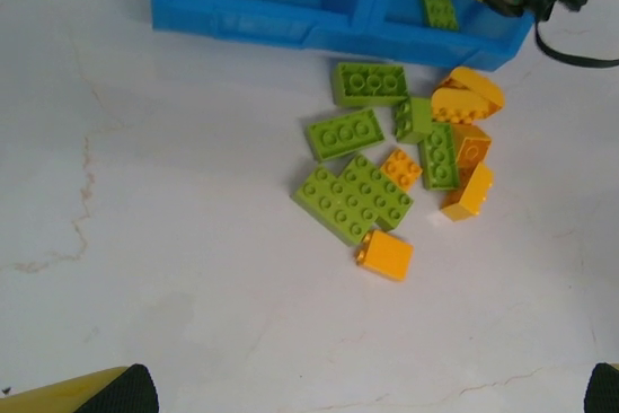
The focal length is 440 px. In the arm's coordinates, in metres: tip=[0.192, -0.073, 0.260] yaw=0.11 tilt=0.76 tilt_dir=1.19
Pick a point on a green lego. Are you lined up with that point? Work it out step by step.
Green lego: at (339, 137)
Spot straight below the gripper: (227, 338)
Error right in the image ≈ 0.081 m
Error up in the image ≈ 0.160 m
Image right, in the arm's axes = (cos(yaw), sin(yaw)) = (cos(0.11), sin(0.11)) = (0.994, 0.110)
Image up, in the arm's axes = (-sin(yaw), cos(yaw)) = (-0.110, 0.994)
Move = error right × image right + error up × image up = 0.081 × (0.994, 0.110) + 0.160 × (-0.110, 0.994) = (0.063, 0.168) m
Target = tip + move = (0.192, -0.073) + (0.063, 0.168) = (0.255, 0.095) m
Distance to move = √(0.063² + 0.168²) = 0.179 m
Lined up (within 0.02 m)? 0.179 ≥ 0.02, so no
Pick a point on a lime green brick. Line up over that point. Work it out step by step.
Lime green brick: at (362, 84)
Spot straight below the gripper: (227, 338)
Error right in the image ≈ 0.098 m
Error up in the image ≈ 0.207 m
Image right, in the arm's axes = (cos(yaw), sin(yaw)) = (cos(0.11), sin(0.11)) = (0.994, 0.110)
Image up, in the arm's axes = (-sin(yaw), cos(yaw)) = (-0.110, 0.994)
Move = error right × image right + error up × image up = 0.098 × (0.994, 0.110) + 0.207 × (-0.110, 0.994) = (0.075, 0.217) m
Target = tip + move = (0.192, -0.073) + (0.075, 0.217) = (0.267, 0.144) m
Distance to move = √(0.075² + 0.217²) = 0.230 m
Already lined up (within 0.02 m)? 0.230 ≥ 0.02, so no
